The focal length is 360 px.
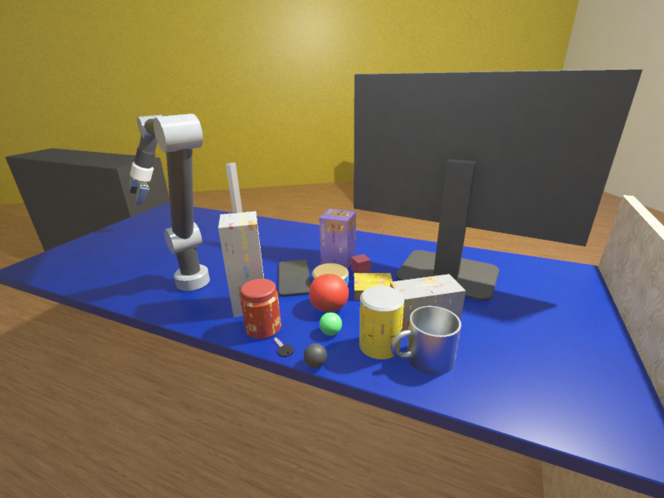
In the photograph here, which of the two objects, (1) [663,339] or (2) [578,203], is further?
(2) [578,203]

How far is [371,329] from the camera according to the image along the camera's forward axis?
0.603 metres

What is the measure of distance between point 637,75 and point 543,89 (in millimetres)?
131

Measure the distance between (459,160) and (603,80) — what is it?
260 millimetres

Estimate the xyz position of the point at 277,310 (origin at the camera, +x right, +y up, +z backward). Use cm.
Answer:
(-10.3, -11.7, -68.1)

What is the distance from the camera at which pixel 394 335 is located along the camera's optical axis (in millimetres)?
609

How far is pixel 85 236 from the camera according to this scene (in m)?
1.141

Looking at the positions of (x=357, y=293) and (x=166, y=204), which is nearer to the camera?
(x=357, y=293)

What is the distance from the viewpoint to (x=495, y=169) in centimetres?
73.6

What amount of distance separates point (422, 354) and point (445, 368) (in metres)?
0.045

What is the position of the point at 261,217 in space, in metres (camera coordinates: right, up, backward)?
(-0.245, 0.109, -1.258)

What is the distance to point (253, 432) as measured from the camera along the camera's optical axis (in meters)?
1.248

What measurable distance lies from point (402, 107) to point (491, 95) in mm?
176

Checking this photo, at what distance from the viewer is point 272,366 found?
2.091 ft

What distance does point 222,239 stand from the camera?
0.669 metres

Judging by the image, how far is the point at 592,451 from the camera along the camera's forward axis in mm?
473
